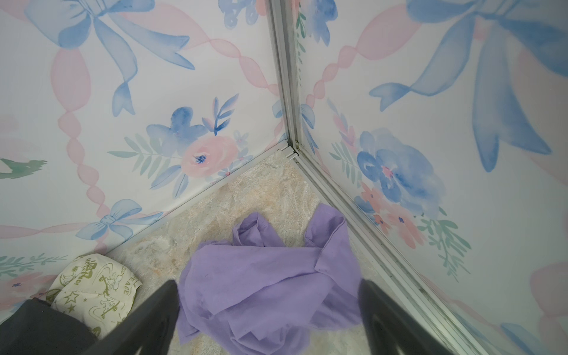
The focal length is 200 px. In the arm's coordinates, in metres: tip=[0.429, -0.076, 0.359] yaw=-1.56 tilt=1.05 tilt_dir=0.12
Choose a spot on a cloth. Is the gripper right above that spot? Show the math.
Cloth: pixel (259, 290)
Going straight down, the gripper lands at: (300, 306)
Gap right in the image ≈ -0.070 m
Gap up in the image ≈ 0.024 m
Image right, in the arm's axes = (cos(yaw), sin(yaw)) = (cos(-1.56), sin(-1.56)) = (0.011, -1.000)
Image up, in the arm's axes = (-sin(yaw), cos(yaw)) = (1.000, 0.011)
Move = gap right × image right + gap up × image up = -0.070 × (0.011, -1.000) + 0.024 × (1.000, 0.011) = (0.023, 0.070) m
Goal = tip + move = (0.429, -0.076) + (0.023, 0.070) = (0.452, -0.006) m
Length of the move = √(0.023² + 0.070²) = 0.074 m
Lined up (within 0.02 m)? 0.074 ≥ 0.02, so no
